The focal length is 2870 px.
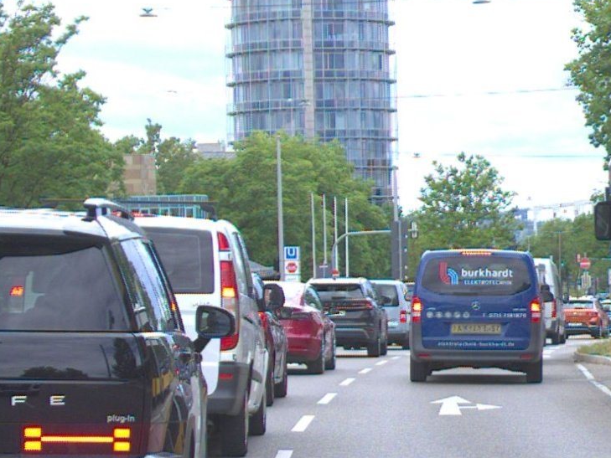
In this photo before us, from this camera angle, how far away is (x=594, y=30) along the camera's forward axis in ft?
161

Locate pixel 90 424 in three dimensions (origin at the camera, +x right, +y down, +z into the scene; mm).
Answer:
(-794, 720, 10697)

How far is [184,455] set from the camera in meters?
10.9

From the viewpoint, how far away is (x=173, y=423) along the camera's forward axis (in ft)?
36.0

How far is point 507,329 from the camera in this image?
129ft

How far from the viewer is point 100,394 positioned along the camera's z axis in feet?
34.7

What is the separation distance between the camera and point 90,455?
10712 mm

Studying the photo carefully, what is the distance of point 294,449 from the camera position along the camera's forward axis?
2358 cm

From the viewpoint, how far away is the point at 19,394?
34.9 feet

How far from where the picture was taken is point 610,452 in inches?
918

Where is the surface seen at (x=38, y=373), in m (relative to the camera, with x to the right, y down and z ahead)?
(-0.98, 0.53, 10.66)
